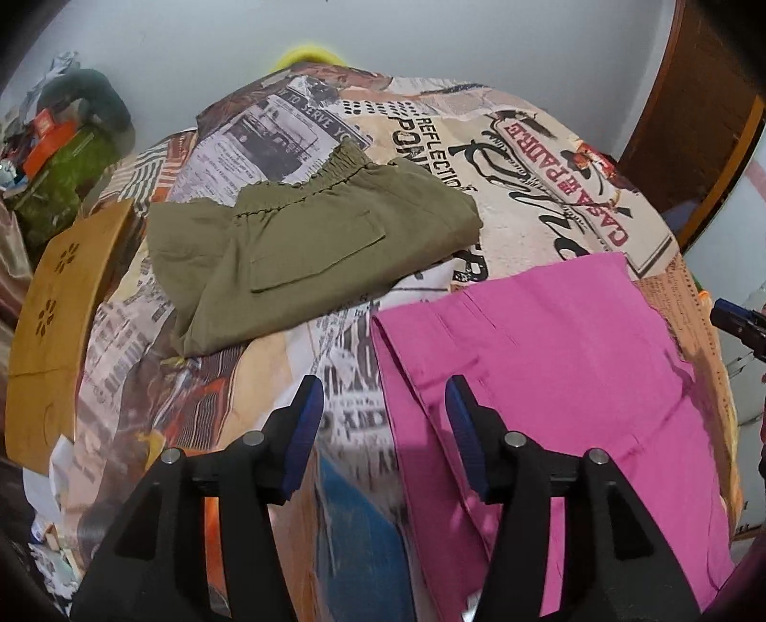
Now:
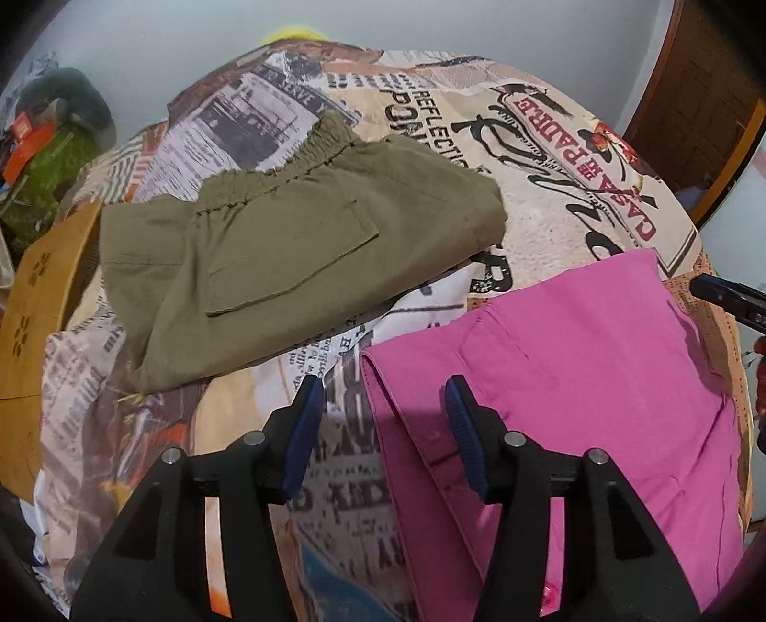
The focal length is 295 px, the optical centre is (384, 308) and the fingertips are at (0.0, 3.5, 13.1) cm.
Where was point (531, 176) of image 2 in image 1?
[512, 192]
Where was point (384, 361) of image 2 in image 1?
[387, 321]
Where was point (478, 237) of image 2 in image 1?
[457, 239]
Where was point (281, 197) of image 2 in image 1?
[308, 206]
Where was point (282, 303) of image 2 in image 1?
[312, 282]
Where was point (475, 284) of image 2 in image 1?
[457, 274]
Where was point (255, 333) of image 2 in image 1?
[289, 305]
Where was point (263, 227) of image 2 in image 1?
[295, 228]
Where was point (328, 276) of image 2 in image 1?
[348, 264]
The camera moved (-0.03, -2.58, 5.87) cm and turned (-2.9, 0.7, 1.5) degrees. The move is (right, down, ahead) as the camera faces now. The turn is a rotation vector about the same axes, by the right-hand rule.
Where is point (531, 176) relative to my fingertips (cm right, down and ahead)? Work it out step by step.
Same point in image 1: (512, 192)
Lens distortion: too large to triangulate
Estimated depth ~ 24.5 cm
Right of the camera ~ 14.5 cm
Down from the camera ~ -13.1 cm
From the fingertips = (right, down, depth) - fingertips = (14.5, -13.1, 24.5) - (0.0, 3.5, 13.1) = (14.5, -16.6, 11.4) cm
Would closing now pinch that exact spot? no
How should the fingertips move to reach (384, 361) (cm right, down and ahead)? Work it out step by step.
Same point in image 1: (387, 321)
Lens distortion: small
Without the rotation = (387, 321) rotated by (2.9, -0.7, -1.5) degrees = (384, 306)
Parallax in y = 306 - 361 = -55 px
Pixels from centre = 306 - 308 = -2 px
Depth = (focal length * move down - pixels from centre * move ahead) / parallax = (295 * (-2.58) - (-2) * 5.87) / (-55) = (-761.1 - (-11.74)) / (-55) = -749.36 / (-55) = 13.6 cm
Right of the camera = (x - centre x) * depth / focal length = (384 - 384) * 13.6 / 295 = 0.0 cm
Down from the camera = (y - centre y) * depth / focal length = (361 - 308) * 13.6 / 295 = 2.4 cm
From the fingertips = (right, down, depth) - fingertips = (0.0, 2.4, 13.6) - (0.0, 3.5, 13.1) = (0.0, -1.1, 0.5) cm
Would closing now pinch that exact spot? maybe
